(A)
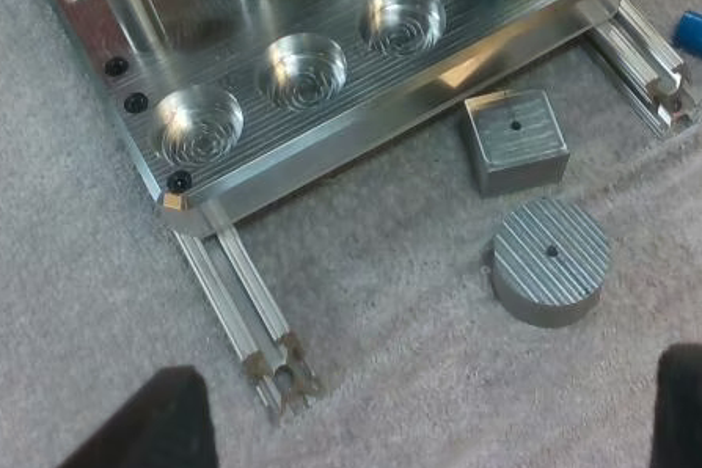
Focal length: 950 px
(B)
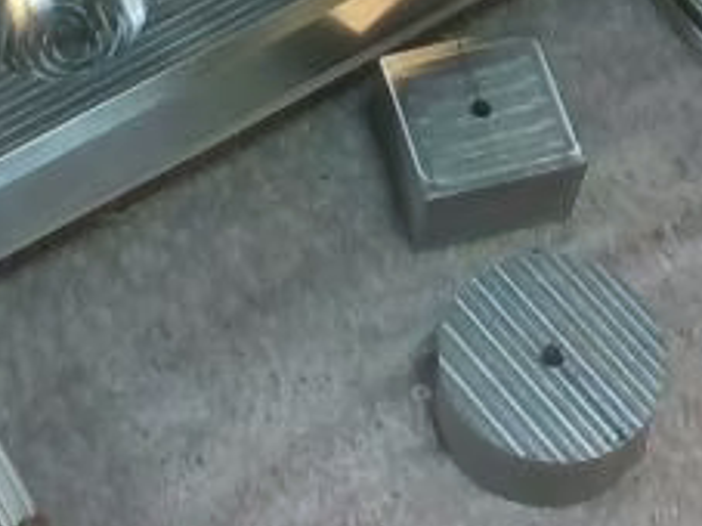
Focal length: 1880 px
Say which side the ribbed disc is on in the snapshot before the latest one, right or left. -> Right.
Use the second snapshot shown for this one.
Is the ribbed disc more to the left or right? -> Right.
